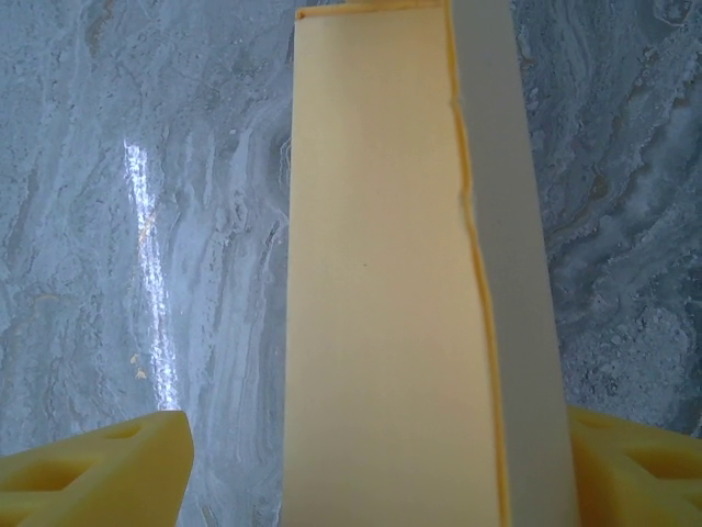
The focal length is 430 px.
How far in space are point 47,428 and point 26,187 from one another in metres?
0.110

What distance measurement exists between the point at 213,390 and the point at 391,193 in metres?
0.152

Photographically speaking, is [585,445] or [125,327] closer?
[585,445]

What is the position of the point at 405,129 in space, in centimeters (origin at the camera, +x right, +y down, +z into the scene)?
(0.9, -2.3, 7.4)

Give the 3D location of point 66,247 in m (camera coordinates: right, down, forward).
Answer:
(-0.130, -0.007, 0.193)

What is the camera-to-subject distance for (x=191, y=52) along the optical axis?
0.627ft

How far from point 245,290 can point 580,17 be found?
19.0cm

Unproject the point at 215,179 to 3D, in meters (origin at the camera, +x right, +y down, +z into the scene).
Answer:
(-0.061, -0.038, 0.190)

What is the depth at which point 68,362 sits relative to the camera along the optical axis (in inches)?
7.57

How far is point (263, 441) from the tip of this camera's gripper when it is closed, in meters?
0.112

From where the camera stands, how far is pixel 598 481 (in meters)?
0.067

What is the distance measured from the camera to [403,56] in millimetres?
76

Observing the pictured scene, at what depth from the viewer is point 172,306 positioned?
0.626 ft

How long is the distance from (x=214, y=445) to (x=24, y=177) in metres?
0.149

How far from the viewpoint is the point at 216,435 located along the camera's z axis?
0.190 m

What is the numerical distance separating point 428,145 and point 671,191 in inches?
6.64

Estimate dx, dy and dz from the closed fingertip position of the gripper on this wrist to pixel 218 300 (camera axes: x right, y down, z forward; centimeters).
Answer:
(-6.0, -1.9, 9.7)

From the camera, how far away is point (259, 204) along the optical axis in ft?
0.622

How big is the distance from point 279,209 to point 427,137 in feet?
0.413

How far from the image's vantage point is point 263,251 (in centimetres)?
18.9

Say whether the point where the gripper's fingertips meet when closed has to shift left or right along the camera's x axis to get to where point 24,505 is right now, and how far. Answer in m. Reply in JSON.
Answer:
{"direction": "left", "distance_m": 0.046}

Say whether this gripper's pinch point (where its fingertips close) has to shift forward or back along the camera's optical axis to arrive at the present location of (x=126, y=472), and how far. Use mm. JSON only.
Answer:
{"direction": "back", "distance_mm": 24}

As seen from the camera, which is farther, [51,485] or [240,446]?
[240,446]

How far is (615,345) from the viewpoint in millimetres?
184

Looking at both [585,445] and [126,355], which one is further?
[126,355]
